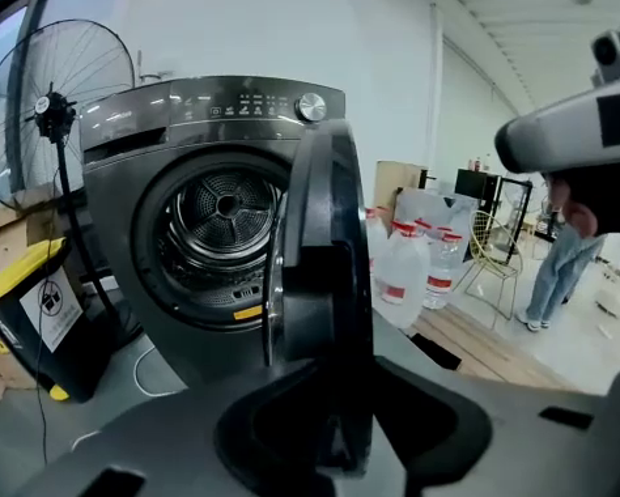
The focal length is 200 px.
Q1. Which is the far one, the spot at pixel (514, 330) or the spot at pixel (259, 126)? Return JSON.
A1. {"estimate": "spot at pixel (514, 330)"}

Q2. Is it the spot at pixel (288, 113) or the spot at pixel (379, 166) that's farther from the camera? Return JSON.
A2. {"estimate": "spot at pixel (379, 166)"}

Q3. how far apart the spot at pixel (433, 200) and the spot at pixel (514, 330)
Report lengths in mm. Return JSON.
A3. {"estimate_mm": 1156}

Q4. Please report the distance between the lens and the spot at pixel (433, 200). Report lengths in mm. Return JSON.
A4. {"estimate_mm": 1184}

